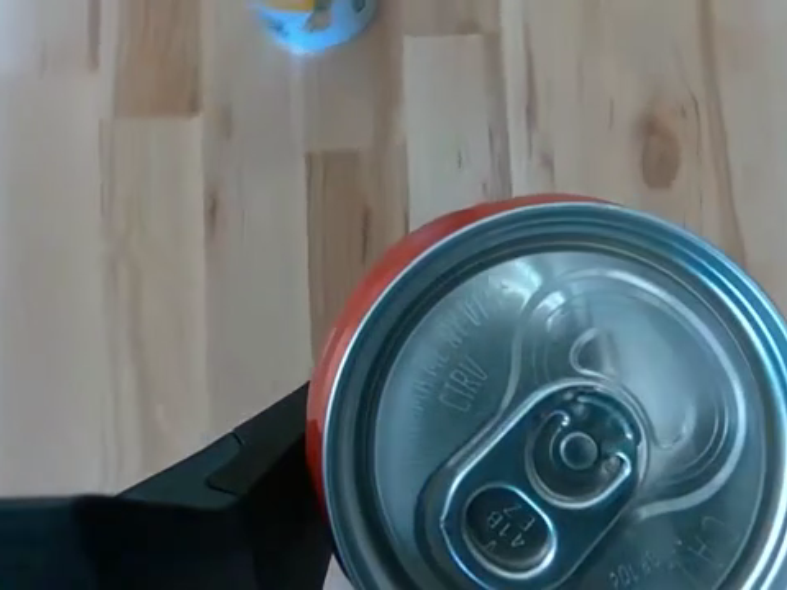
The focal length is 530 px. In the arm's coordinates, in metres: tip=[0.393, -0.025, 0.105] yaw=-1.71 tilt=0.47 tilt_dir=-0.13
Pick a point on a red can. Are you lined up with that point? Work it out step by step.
Red can: pixel (569, 412)
Going straight down, the gripper lands at: (515, 391)
Gap right in the image ≈ 0.004 m
Gap up in the image ≈ -0.001 m
Image right, in the arm's axes = (cos(yaw), sin(yaw)) = (cos(-1.71), sin(-1.71)) = (-0.139, -0.990)
Image up, in the arm's axes = (-sin(yaw), cos(yaw)) = (0.990, -0.139)
Move = gap right × image right + gap up × image up = 0.004 × (-0.139, -0.990) + (-0.001) × (0.990, -0.139) = (-0.002, -0.004) m
Target = tip + move = (0.393, -0.025) + (-0.002, -0.004) = (0.391, -0.029) m
Length of the move = √((-0.002)² + (-0.004)²) = 0.004 m
Lined up (within 0.02 m)? 0.004 < 0.02, so yes
